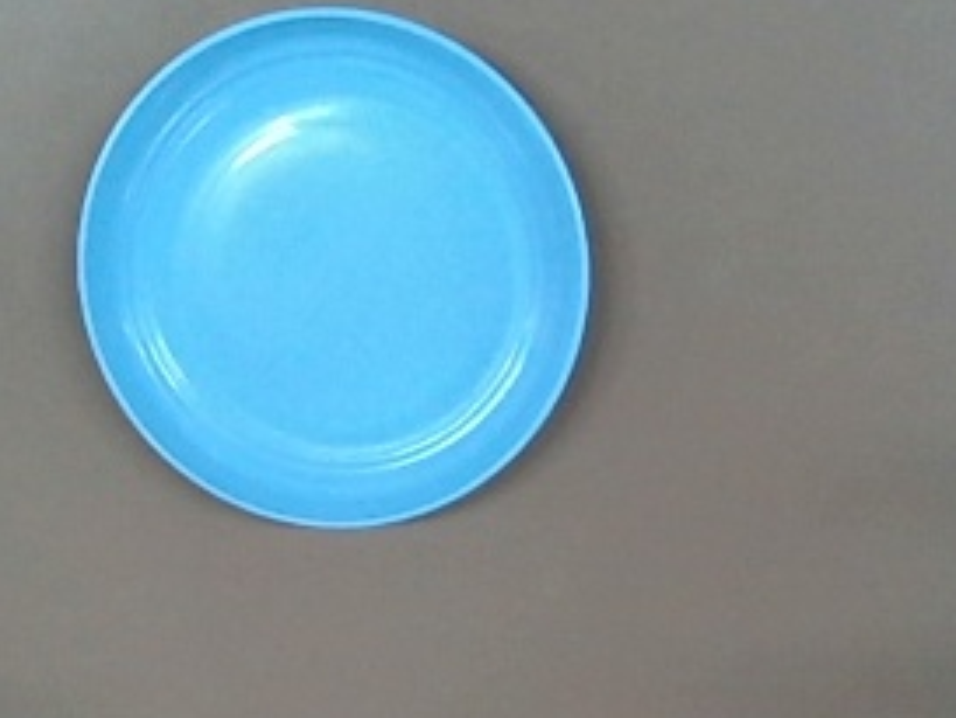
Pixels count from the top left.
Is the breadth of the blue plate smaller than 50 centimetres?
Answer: Yes
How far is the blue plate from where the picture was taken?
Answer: That's 53.6 centimetres.
